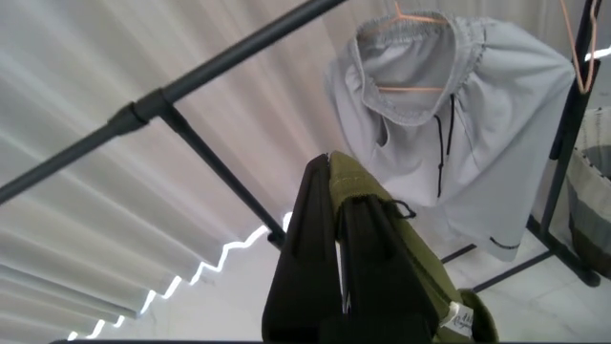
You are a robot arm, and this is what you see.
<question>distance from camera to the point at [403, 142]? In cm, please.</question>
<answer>60.8 centimeters</answer>
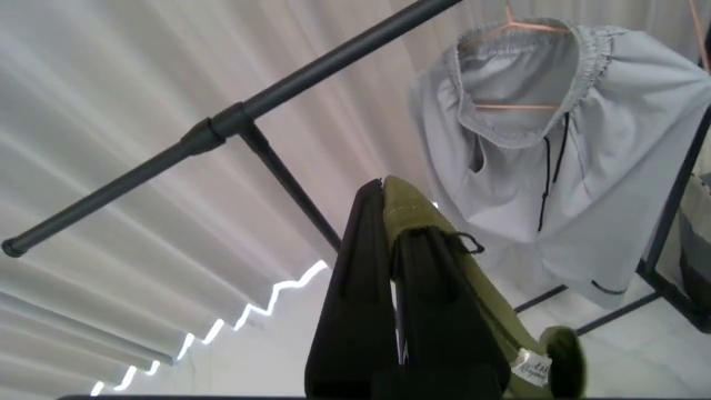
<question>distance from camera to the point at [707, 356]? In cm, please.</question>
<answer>97.6 centimeters</answer>
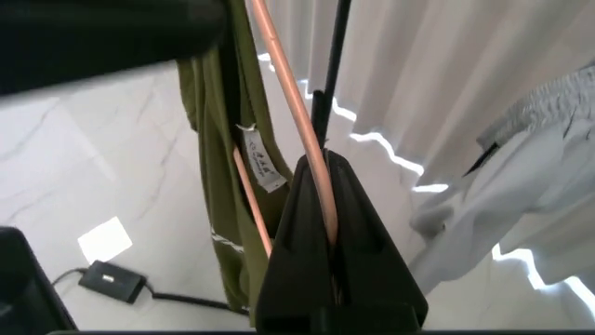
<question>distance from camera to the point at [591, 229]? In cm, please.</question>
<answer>96.8 centimeters</answer>
